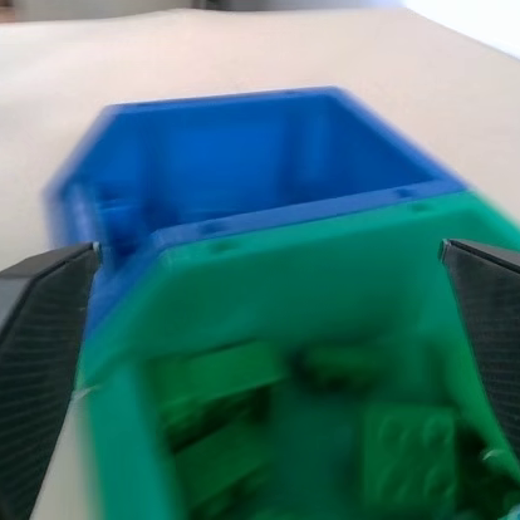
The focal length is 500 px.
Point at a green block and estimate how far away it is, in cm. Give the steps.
Position in the image: (408, 441)
Edges: (363, 459), (456, 459)
Span in pixels = 456 − 363 = 93 px
True span ≈ 3.4 cm
Depth = focal length × true span / span in pixels = 500 × 3.4 / 93 = 18.3 cm
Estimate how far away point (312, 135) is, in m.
0.31
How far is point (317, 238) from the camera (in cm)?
18.7
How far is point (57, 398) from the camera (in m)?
0.08
